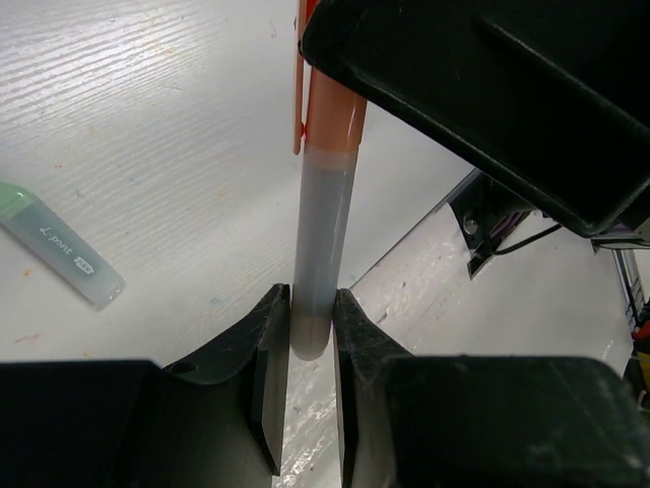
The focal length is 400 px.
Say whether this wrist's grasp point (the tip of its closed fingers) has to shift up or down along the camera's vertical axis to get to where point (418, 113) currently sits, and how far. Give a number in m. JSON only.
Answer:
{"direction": "up", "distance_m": 0.046}

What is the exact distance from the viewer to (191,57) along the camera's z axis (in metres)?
0.30

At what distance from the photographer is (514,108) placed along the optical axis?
8.5 cm

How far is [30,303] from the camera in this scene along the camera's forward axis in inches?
9.50

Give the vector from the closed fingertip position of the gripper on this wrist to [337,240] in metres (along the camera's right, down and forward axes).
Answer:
(0.009, -0.019, -0.032)

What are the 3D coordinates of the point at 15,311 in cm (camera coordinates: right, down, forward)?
(-18.8, 3.7, 23.6)

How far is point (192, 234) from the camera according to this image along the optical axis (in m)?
0.30

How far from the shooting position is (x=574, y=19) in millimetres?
78

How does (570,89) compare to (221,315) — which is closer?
(570,89)

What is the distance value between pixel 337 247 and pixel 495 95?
0.06 metres

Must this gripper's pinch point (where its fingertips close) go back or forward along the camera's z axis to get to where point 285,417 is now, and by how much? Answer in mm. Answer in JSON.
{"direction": "back", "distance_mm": 61}

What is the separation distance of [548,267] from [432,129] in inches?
26.22

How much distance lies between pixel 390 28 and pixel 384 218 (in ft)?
1.16

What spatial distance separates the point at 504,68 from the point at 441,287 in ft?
1.38

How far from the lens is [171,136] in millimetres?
295

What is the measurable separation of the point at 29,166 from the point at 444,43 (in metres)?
0.26

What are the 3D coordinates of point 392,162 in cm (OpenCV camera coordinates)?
(7.1, -9.6, 43.8)

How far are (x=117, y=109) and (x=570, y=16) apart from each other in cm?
28.0

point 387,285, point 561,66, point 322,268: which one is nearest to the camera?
point 561,66

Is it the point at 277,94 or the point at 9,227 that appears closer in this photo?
the point at 9,227

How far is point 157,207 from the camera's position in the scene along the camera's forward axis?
0.29 m

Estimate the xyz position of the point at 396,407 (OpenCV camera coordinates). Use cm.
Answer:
(0.6, 1.3, 3.2)

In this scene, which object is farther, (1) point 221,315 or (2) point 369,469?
(1) point 221,315

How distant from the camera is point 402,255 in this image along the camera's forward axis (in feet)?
1.45

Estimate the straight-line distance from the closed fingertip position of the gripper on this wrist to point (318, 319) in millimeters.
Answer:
19

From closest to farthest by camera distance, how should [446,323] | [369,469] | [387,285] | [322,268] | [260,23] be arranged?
[369,469] < [322,268] < [260,23] < [387,285] < [446,323]

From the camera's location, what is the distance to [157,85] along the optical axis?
0.951ft
